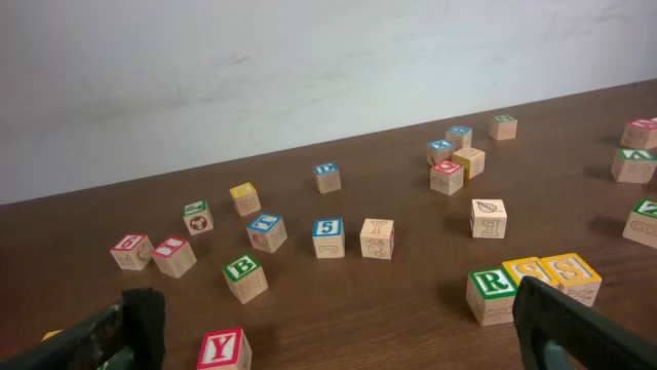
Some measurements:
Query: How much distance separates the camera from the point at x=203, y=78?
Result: ~54.2 cm
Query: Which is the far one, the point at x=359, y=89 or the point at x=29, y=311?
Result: the point at x=359, y=89
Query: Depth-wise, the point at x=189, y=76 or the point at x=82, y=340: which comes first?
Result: the point at x=82, y=340
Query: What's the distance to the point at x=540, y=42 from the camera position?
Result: ~59.5 cm
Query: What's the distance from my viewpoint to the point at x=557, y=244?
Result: ~32.5 cm
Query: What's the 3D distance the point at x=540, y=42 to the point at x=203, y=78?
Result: ~59.4 cm
